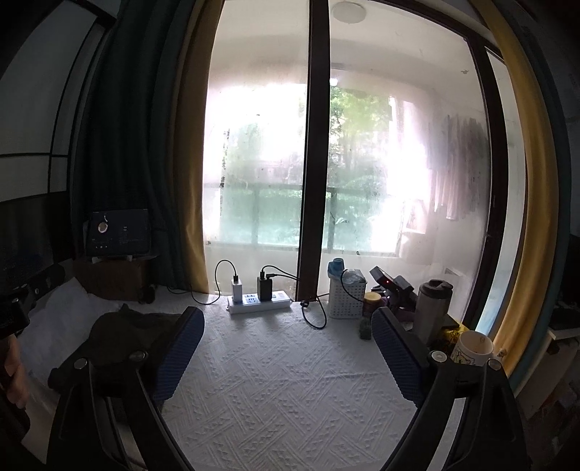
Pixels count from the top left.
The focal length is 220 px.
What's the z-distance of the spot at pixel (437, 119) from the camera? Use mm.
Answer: 593
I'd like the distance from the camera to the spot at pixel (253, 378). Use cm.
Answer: 37.6
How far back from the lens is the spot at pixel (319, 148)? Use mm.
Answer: 626
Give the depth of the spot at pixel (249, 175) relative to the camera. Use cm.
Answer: 69.0
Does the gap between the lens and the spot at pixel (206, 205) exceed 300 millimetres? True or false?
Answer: True
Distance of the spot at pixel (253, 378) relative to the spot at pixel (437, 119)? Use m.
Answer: 0.989
